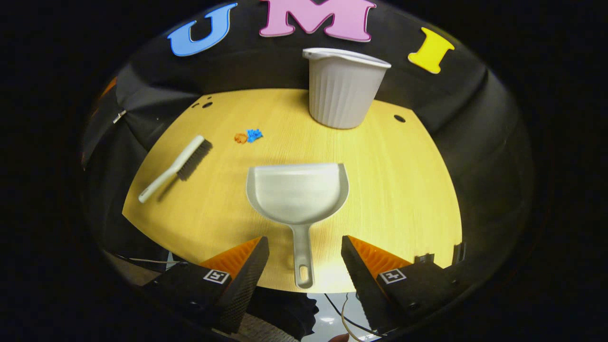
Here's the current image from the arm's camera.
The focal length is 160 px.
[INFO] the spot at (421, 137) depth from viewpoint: 43.9cm
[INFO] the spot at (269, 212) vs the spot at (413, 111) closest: the spot at (269, 212)
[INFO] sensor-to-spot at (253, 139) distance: 39.5cm
